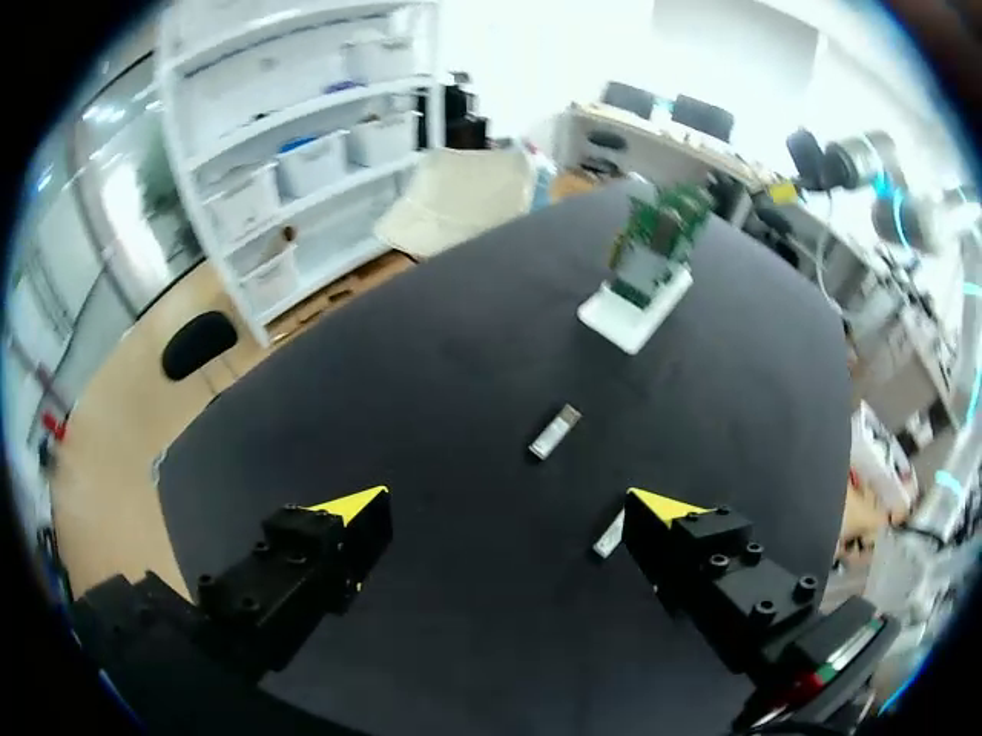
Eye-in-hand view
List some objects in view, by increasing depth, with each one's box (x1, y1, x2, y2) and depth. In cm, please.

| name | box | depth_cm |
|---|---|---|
| white storage bin | [278, 130, 348, 198] | 89.5 |
| white storage bin | [348, 110, 419, 167] | 107.8 |
| white storage bin | [241, 245, 299, 313] | 111.3 |
| beige chair | [374, 147, 535, 259] | 121.6 |
| black stool | [580, 130, 628, 176] | 188.1 |
| white desk | [555, 103, 878, 304] | 219.0 |

